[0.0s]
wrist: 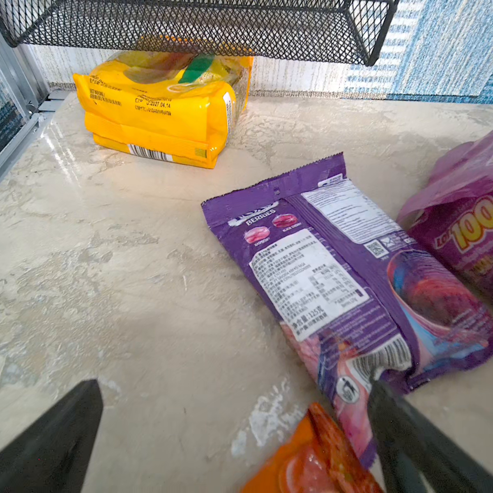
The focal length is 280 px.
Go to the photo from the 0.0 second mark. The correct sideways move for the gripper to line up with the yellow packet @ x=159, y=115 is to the left.
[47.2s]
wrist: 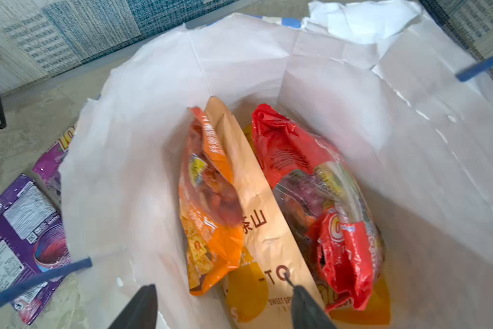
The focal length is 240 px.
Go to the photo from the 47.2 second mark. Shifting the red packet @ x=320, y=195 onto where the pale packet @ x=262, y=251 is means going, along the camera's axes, 4 centimetres left, 5 centimetres down and 3 centimetres forward.
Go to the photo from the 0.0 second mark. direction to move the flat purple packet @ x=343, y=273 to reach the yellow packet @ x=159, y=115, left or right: left
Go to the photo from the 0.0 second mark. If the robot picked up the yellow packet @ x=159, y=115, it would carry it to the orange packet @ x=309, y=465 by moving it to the right in the frame.
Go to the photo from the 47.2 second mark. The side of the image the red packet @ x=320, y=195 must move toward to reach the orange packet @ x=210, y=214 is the left.
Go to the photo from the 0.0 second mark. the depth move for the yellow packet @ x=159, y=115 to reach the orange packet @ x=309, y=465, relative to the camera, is closer
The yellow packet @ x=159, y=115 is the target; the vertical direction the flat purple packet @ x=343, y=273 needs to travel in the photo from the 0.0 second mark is up.
